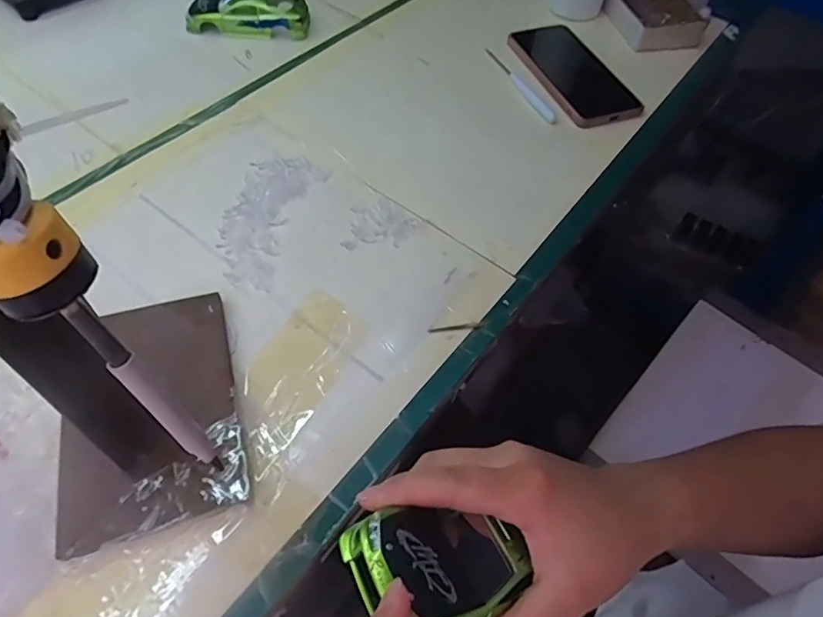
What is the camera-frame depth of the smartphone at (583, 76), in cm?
59.2
